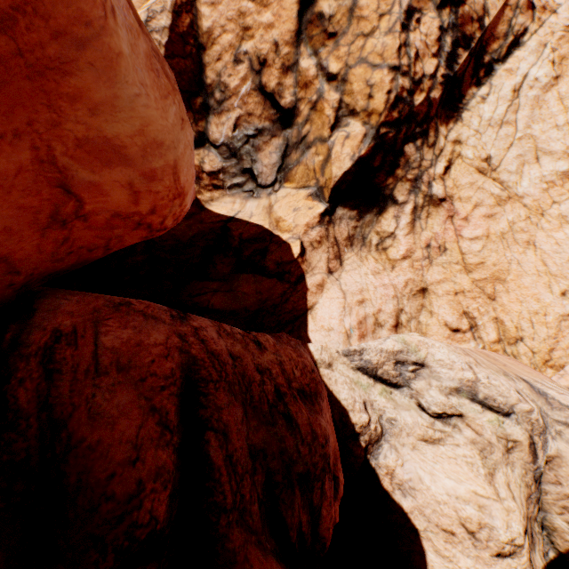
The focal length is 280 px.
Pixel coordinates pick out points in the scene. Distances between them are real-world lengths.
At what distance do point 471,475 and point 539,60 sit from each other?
59.8 feet

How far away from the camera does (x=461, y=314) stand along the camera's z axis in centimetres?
1237

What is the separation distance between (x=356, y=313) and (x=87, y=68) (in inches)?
401

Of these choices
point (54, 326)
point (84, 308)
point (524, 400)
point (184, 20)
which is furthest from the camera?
point (184, 20)

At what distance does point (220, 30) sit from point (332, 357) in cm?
1577

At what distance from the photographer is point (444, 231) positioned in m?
13.2

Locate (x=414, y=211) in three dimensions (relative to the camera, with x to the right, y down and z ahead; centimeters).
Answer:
(605, -341, 1321)

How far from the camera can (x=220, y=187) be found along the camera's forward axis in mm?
14797

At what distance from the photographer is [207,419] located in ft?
14.2

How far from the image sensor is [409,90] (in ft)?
38.2

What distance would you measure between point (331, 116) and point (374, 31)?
3392mm

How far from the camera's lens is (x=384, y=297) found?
11.9 m

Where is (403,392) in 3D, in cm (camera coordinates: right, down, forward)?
(377, 343, 905)

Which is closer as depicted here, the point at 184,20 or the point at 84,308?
the point at 84,308

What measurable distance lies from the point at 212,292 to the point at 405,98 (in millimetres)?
11058

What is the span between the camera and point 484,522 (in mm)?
6820

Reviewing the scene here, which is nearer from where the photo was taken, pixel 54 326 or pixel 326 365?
pixel 54 326

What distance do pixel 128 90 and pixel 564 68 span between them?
1988 cm

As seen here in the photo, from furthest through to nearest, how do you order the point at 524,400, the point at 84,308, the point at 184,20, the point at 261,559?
1. the point at 184,20
2. the point at 524,400
3. the point at 84,308
4. the point at 261,559

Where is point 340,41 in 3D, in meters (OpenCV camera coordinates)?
(2.37, -10.19, 11.92)

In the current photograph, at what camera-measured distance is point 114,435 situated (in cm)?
336

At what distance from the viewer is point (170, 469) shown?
3492 millimetres

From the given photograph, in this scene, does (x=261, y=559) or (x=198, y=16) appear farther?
(x=198, y=16)
